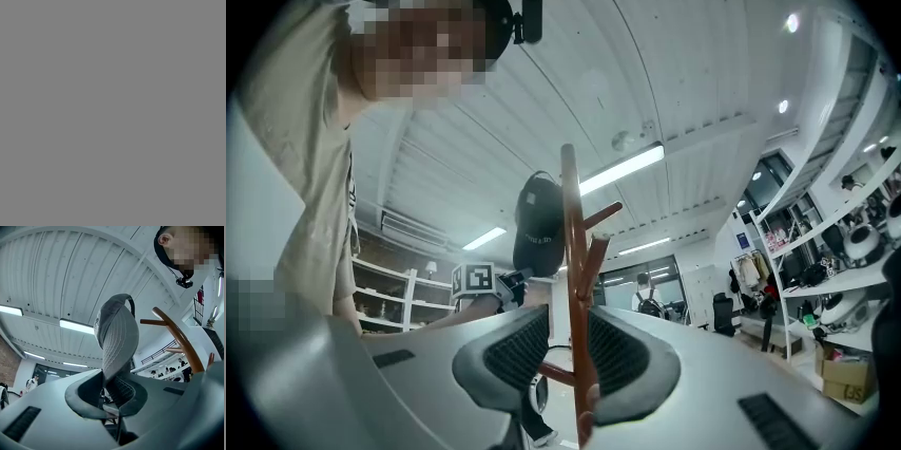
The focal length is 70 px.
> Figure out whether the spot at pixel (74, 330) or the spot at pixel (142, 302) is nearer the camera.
The spot at pixel (142, 302).
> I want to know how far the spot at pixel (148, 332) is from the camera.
232 cm.
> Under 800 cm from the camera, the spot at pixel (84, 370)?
Yes.
